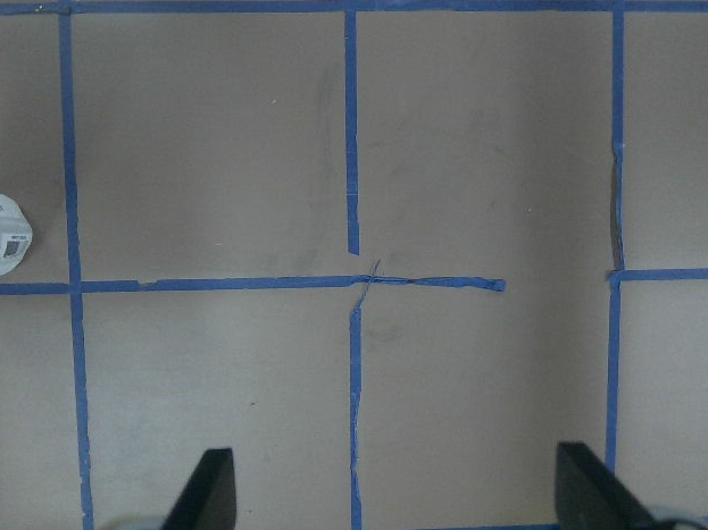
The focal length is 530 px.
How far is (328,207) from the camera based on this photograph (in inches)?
18.23

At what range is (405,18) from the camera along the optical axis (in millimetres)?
453

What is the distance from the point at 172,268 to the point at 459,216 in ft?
0.844

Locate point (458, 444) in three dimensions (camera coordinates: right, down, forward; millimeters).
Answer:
(96, 166, 487)

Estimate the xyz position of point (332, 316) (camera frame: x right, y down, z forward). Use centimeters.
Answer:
(-1.9, 4.6, 47.1)

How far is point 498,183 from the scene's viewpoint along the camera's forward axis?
18.44 inches

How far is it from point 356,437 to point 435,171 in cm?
25.0

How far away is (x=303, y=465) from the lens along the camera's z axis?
0.481 meters

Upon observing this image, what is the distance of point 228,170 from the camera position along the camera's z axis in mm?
457

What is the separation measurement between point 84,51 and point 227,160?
149mm

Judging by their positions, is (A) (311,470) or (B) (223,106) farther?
(A) (311,470)

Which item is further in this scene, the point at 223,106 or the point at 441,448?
the point at 441,448

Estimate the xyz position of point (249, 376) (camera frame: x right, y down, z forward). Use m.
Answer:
(-0.094, 0.100, 0.472)

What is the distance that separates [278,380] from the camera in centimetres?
47.4

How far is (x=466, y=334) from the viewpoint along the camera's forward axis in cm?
47.8

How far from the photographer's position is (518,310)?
479 millimetres

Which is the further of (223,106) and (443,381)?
(443,381)

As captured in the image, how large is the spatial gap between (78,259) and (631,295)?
0.494m

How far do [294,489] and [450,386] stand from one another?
0.171 meters

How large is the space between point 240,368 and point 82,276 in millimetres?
159

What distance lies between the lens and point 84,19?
1.447 ft
